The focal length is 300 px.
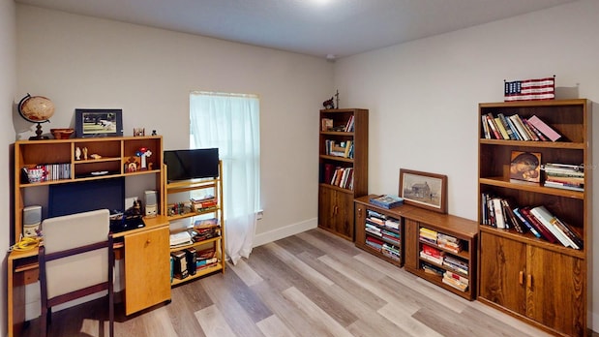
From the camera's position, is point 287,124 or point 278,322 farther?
point 287,124

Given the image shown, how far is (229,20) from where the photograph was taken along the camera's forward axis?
2758 mm

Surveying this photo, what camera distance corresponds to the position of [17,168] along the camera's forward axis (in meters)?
2.22

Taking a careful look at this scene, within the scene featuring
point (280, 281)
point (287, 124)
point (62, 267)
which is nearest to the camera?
point (62, 267)

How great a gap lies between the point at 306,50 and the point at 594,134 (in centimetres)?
297

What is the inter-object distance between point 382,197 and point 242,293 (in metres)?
2.01

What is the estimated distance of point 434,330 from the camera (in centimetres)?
233

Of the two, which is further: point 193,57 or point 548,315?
point 193,57

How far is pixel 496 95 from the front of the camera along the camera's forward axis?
9.15 ft

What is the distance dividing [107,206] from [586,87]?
407 centimetres

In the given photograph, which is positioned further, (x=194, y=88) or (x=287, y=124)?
(x=287, y=124)

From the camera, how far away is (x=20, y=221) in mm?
2327

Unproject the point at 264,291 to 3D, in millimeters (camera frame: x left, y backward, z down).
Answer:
(334, -2909, 1175)

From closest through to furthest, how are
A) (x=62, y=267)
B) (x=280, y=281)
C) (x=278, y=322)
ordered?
(x=62, y=267), (x=278, y=322), (x=280, y=281)

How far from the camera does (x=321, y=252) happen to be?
3.73m

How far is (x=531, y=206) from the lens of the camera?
101 inches

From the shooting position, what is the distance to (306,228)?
14.6ft

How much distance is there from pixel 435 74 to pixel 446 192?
4.22ft

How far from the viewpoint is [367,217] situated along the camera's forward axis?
12.2 ft

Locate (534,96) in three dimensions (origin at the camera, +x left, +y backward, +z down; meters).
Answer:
(-1.83, -2.33, -0.56)

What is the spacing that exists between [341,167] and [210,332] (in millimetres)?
2742

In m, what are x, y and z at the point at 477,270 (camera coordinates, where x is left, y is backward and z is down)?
(-1.60, -2.70, 0.91)

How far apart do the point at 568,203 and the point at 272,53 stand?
336 cm
